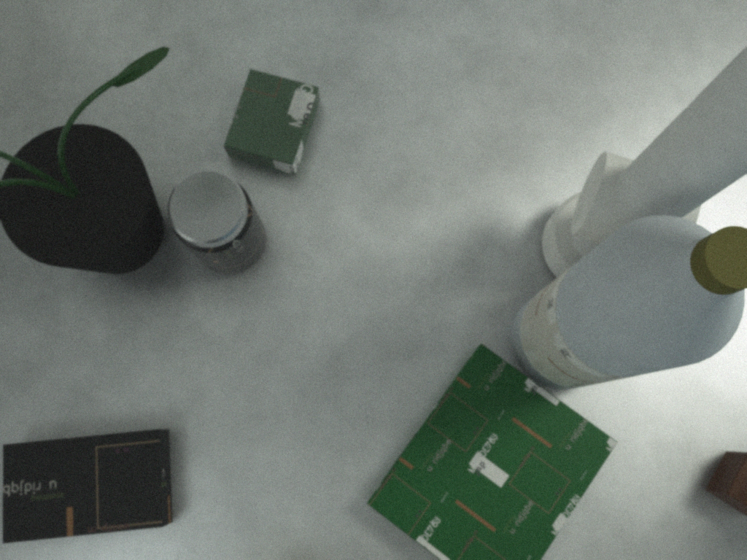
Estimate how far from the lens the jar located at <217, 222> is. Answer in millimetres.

547 millimeters.

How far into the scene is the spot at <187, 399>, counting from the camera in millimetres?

623 millimeters.

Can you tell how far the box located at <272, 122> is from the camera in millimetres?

647 millimeters.

